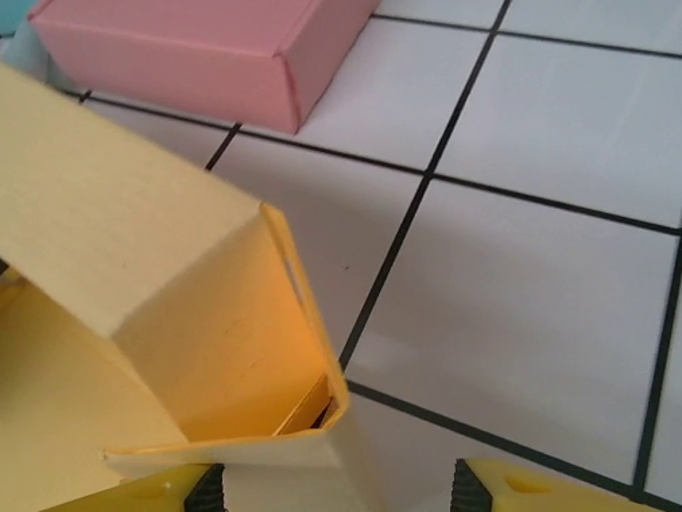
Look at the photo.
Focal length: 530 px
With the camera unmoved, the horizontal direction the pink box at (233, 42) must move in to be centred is right.
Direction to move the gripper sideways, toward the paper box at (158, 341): left.
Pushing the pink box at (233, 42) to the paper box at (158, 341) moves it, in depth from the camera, closer
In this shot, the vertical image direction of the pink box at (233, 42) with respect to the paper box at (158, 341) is up.
